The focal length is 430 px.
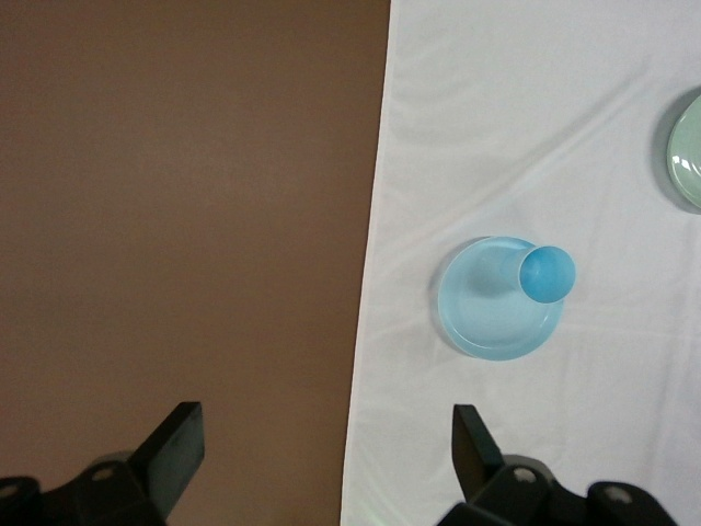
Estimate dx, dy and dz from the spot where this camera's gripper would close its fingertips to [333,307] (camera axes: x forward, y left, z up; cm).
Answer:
(46.9, 2.0, 0.3)

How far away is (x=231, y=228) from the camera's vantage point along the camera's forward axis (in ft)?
2.031

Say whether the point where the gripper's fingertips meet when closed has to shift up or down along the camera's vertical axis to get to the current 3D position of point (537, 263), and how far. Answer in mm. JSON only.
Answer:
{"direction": "up", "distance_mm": 68}

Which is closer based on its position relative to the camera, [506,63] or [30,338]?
[506,63]

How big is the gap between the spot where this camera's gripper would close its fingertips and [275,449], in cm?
55.7

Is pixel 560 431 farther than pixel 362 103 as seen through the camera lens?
Yes

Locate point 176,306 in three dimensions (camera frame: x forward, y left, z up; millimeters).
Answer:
(633, 265, -58)

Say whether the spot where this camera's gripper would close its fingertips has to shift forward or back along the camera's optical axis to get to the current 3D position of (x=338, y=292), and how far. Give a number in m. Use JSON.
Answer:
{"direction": "forward", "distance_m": 0.467}

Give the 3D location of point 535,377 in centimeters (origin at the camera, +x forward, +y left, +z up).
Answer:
(64.7, -27.7, -16.8)

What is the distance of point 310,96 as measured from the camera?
59.6 centimetres

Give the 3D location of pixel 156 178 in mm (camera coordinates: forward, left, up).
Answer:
(609, 285, 129)

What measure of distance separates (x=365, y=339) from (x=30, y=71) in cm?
60.7

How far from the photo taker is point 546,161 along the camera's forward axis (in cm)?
60.7

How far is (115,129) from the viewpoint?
1.970 feet

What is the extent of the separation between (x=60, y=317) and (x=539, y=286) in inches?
27.45

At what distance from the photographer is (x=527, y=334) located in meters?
0.633

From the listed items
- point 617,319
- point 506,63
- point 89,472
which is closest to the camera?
point 89,472

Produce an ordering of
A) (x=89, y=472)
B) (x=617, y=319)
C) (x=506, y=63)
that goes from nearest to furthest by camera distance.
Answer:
(x=89, y=472)
(x=506, y=63)
(x=617, y=319)

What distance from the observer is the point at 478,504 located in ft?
0.294

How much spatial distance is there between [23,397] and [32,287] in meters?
0.174

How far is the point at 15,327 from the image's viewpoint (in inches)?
25.04

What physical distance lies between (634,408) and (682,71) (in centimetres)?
49.7

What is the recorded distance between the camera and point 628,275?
2.060 feet

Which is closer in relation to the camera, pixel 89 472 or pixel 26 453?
pixel 89 472

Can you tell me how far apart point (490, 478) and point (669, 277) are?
2.219ft

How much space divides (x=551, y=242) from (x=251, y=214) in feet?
1.448

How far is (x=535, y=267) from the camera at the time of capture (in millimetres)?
585
